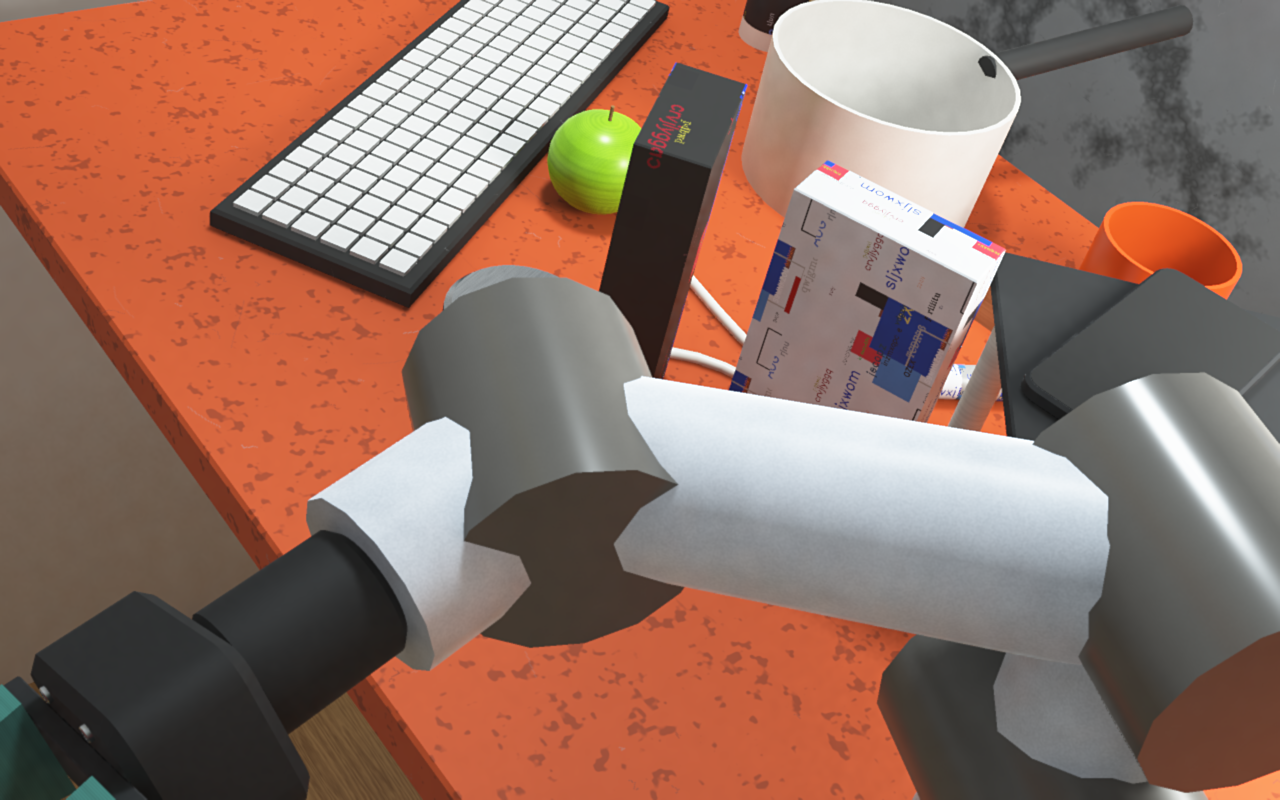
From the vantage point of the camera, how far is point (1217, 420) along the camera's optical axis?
40.9cm

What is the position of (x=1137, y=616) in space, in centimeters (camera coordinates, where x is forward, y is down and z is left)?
(38.5, 5.6, -12.8)

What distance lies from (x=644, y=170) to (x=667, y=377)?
0.20 meters

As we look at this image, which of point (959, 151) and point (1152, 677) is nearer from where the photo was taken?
point (1152, 677)

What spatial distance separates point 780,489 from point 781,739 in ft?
0.97

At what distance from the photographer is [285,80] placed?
1.00m

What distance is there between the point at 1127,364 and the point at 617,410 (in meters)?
0.32

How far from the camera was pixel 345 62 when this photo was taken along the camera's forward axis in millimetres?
1036

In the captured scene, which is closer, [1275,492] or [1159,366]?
[1275,492]

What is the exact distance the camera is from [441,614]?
0.42 meters

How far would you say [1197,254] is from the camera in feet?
3.12

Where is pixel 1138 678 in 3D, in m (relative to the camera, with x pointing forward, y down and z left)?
(0.382, 0.071, -0.127)

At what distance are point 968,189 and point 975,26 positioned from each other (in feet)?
1.75

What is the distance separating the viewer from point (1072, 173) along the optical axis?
4.672 feet

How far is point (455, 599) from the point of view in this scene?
420 mm

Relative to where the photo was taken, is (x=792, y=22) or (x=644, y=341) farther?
(x=792, y=22)

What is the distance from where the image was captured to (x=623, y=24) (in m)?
1.12
